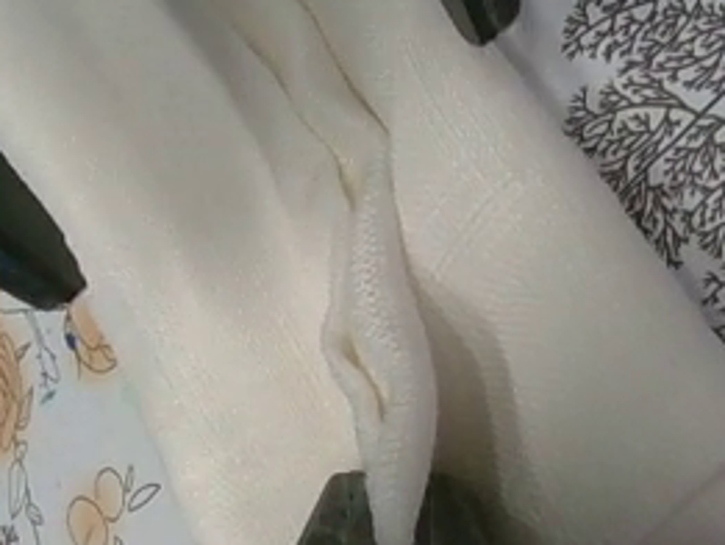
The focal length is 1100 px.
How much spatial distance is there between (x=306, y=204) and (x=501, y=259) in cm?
3.2

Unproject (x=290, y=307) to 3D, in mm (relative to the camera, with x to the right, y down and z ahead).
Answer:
(-10, 5, 157)

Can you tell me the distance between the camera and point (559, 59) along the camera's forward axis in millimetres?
149

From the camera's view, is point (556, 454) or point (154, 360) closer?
point (556, 454)

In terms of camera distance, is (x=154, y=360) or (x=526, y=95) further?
(x=154, y=360)

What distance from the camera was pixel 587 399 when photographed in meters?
0.129

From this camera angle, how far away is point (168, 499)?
7.72 inches

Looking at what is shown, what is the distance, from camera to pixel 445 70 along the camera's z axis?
0.147 m

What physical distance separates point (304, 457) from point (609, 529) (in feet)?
0.156

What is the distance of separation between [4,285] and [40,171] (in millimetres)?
60

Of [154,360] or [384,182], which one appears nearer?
[384,182]

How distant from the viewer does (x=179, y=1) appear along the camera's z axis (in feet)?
0.553

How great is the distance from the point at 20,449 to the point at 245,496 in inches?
3.34

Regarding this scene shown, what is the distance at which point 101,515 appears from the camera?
208mm

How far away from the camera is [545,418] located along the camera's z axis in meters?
0.131

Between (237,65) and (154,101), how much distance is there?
0.015 metres

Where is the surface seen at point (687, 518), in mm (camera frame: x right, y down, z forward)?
(38, 29, 124)

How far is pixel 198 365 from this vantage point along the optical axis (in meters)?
0.164

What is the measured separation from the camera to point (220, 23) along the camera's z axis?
16.5cm

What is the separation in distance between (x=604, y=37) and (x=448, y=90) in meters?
0.021

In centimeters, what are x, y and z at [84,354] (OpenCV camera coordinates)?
(-5.3, 1.6, 21.3)
